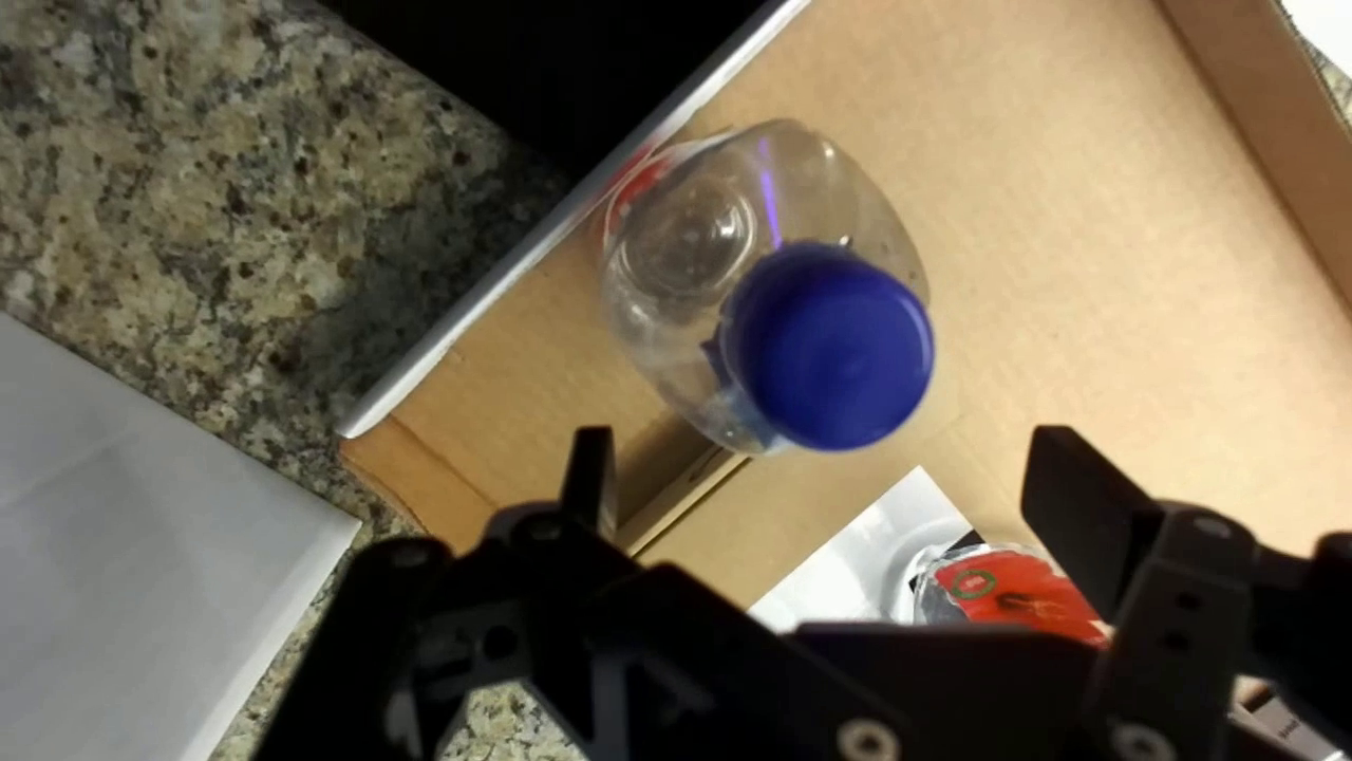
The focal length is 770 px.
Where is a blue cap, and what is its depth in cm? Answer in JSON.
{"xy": [828, 336], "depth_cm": 11.4}
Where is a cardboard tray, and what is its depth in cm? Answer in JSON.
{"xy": [1101, 144], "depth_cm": 29.6}
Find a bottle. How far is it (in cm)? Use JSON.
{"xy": [767, 292], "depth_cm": 11.8}
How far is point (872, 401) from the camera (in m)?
0.116
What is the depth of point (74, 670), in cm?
17.9
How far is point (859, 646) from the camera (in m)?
0.094
